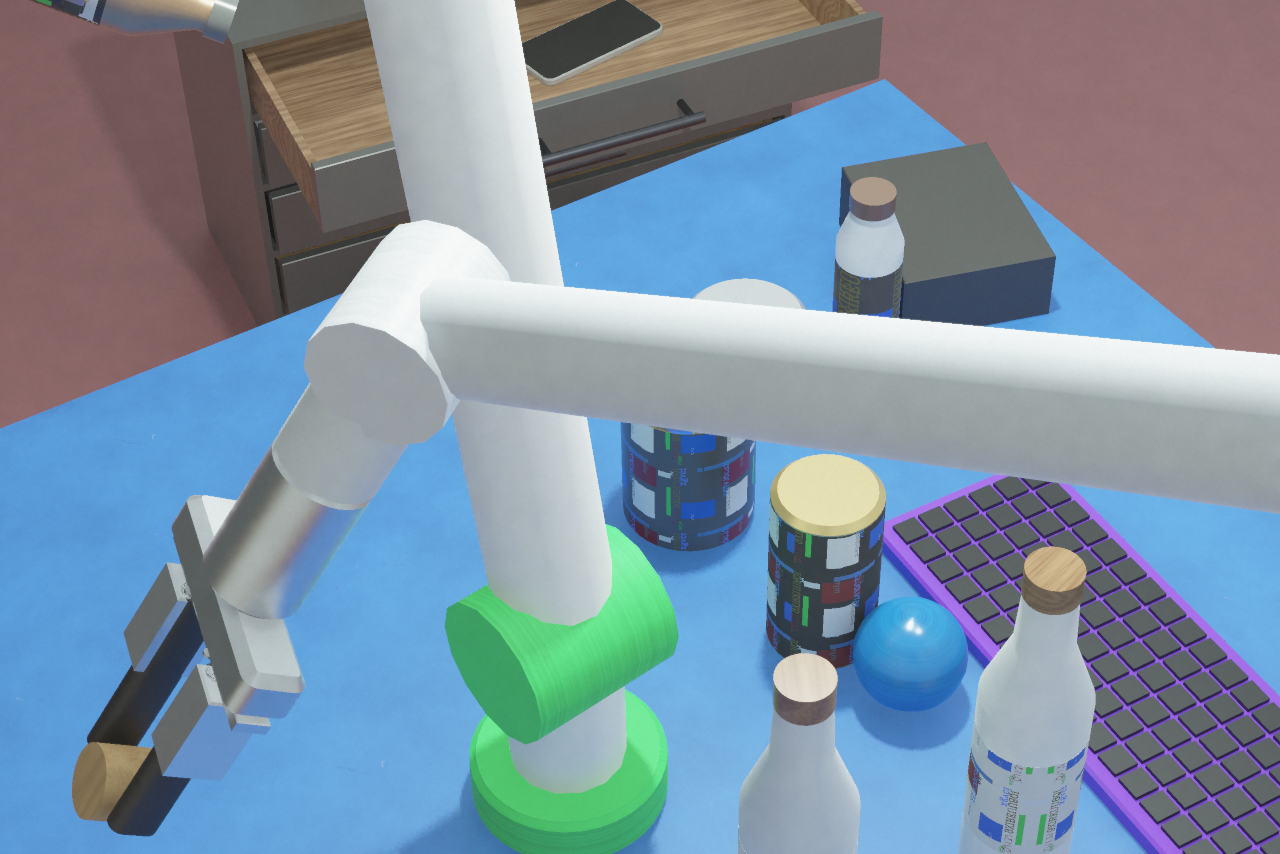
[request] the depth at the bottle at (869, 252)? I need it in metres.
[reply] 1.56 metres.
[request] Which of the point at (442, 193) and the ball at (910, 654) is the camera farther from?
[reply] The ball at (910, 654).
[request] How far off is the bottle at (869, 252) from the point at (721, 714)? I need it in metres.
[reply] 0.34 metres.
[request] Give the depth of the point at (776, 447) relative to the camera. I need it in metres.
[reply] 1.57 metres.
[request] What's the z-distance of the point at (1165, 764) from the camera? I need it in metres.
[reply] 1.35 metres.
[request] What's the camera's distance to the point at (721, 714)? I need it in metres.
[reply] 1.41 metres.
